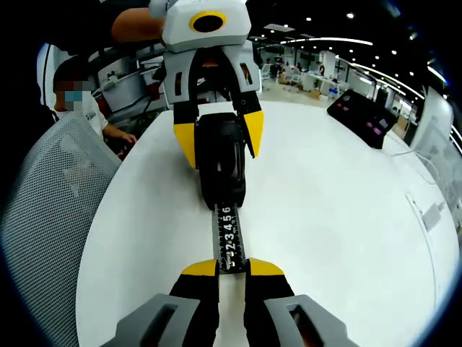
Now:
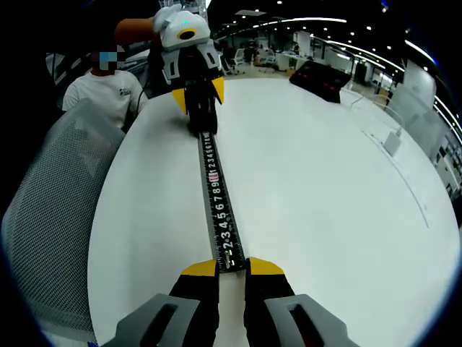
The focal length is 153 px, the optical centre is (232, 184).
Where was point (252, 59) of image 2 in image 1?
[277, 76]
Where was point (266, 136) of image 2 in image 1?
[308, 221]
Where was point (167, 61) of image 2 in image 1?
[172, 69]
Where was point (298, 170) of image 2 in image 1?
[339, 290]
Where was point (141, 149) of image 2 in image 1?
[130, 198]
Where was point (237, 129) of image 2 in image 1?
[266, 201]
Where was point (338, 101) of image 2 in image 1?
[379, 147]
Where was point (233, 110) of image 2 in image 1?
[262, 157]
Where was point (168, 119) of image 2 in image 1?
[173, 153]
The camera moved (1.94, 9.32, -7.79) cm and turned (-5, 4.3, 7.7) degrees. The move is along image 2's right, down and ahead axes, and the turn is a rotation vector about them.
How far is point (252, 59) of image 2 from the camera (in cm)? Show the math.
Same point in image 1: (277, 76)
Lens distortion: too large to triangulate
Depth ≈ 349.1 cm
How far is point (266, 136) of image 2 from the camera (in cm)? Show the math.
Same point in image 1: (308, 221)
Lens distortion: too large to triangulate
Depth ≈ 23.4 cm
